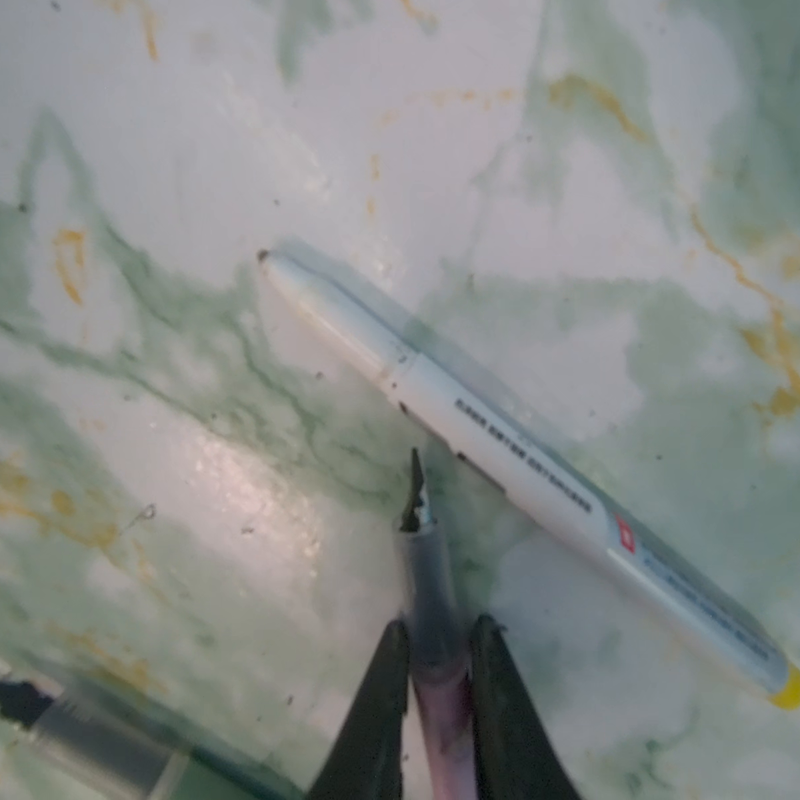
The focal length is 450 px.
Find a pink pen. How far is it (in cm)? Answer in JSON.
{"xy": [431, 612], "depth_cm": 8.9}
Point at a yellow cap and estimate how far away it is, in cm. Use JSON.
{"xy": [791, 695], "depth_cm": 8.8}
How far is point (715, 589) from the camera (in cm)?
9.4
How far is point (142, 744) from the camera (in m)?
0.099
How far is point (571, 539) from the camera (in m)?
0.085
